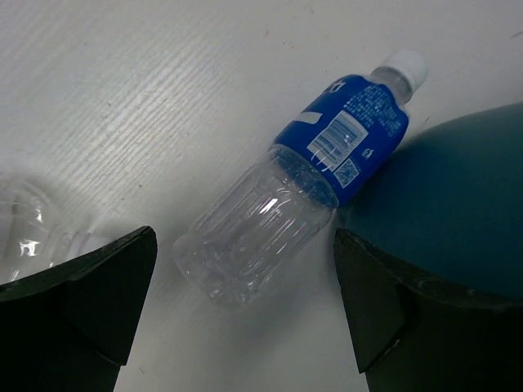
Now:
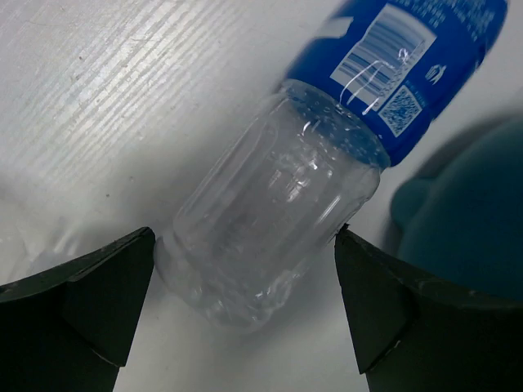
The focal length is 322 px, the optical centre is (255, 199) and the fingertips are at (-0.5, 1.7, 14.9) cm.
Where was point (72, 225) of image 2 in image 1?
[96, 221]
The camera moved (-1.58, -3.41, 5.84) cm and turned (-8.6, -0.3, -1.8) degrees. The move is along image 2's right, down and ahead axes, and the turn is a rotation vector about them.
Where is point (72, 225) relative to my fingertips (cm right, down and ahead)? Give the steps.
Match in image 1: (96, 221)
Lens distortion: small
Corrected for the turn = (96, 221) rotated by (8.6, 0.3, 1.8) degrees = (98, 168)
Parallax in y = 168 - 225 = -57 px
Pixels from centre = 168 - 199 = -31 px
Depth = (focal length * move down - pixels from centre * move ahead) / parallax = (322 * (-3.41) - (-31) * 5.84) / (-57) = (-1098.02 - (-181.04)) / (-57) = -916.98 / (-57) = 16.1 cm
Right of the camera: about -9.3 cm
Down from the camera: about 1.4 cm
Offset = (right, down, depth) - fingertips = (-9.3, 1.4, 16.1) - (-0.5, 1.7, 14.9) = (-8.8, -0.3, 1.2) cm
Between the fingers? no
